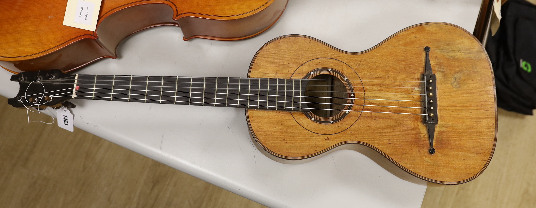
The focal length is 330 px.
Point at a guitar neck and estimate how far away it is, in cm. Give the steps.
Pixel: (195, 91)
Edges: (76, 86), (303, 95)
Apparent span = sqrt((303 - 76)^2 + (95 - 86)^2) = 227 px
Actual span: about 42.8 cm
Distance = focal length * actual span / apparent span = 330 * 42.8 / 227 = 62.2 cm
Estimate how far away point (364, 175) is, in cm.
66.5
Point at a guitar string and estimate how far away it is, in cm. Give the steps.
Pixel: (237, 94)
Edges: (34, 94), (423, 100)
Apparent span = sqrt((423 - 34)^2 + (100 - 94)^2) = 389 px
Actual span: about 70.1 cm
Distance = focal length * actual span / apparent span = 330 * 70.1 / 389 = 59.5 cm
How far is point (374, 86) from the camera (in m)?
0.598
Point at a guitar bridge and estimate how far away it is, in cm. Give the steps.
Pixel: (429, 100)
Edges: (427, 46), (431, 152)
Apparent span = sqrt((431 - 427)^2 + (152 - 46)^2) = 106 px
Actual span: about 18.9 cm
Distance = focal length * actual span / apparent span = 330 * 18.9 / 106 = 58.8 cm
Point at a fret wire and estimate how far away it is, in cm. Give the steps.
Pixel: (277, 92)
Edges: (276, 109), (277, 78)
Apparent span = sqrt((277 - 276)^2 + (109 - 78)^2) = 31 px
Actual span: about 5.7 cm
Distance = focal length * actual span / apparent span = 330 * 5.7 / 31 = 60.7 cm
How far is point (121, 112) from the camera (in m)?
0.695
